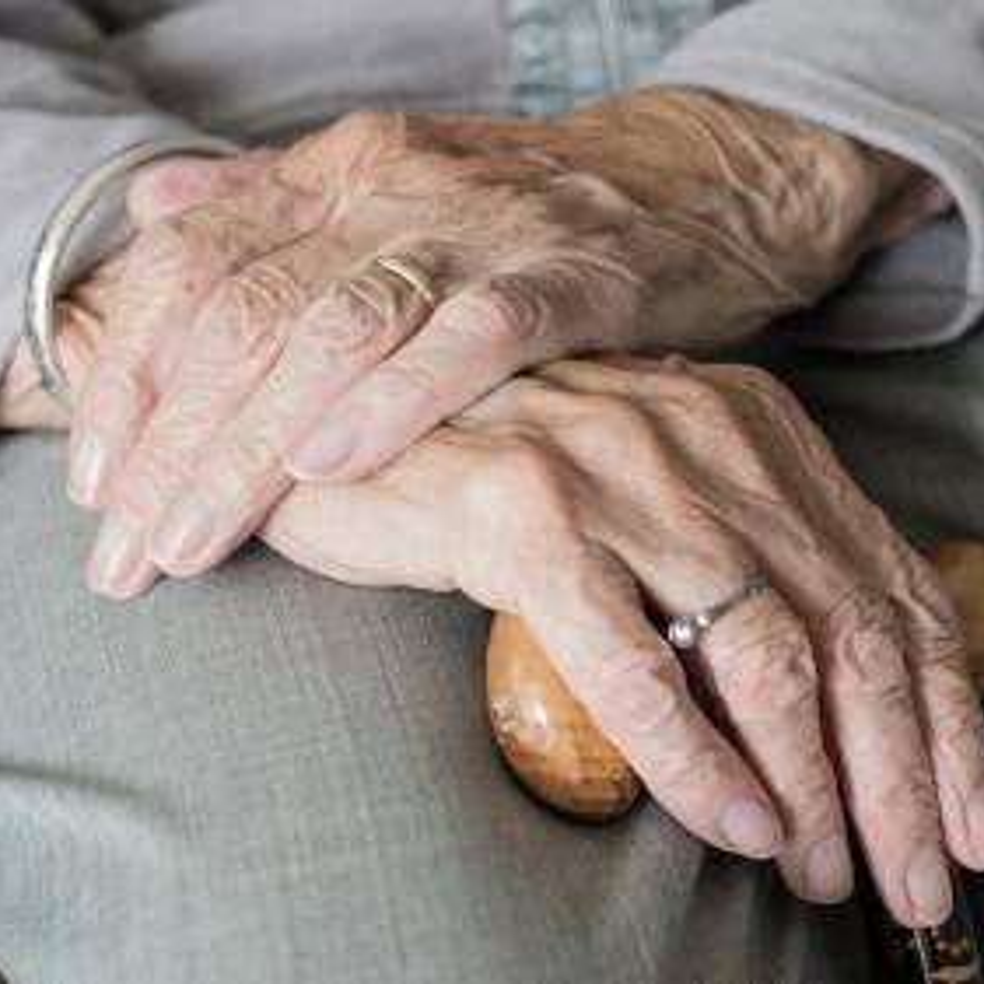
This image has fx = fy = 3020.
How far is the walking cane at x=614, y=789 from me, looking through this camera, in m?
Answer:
Seen from the camera, the walking cane at x=614, y=789 lies at a depth of 0.654 m.
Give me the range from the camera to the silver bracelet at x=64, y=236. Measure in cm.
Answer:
The estimated depth of the silver bracelet at x=64, y=236 from the camera is 70.6 cm.
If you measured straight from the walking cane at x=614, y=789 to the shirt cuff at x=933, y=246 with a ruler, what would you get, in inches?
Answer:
A string stretched from the walking cane at x=614, y=789 to the shirt cuff at x=933, y=246 would measure 7.8 in.
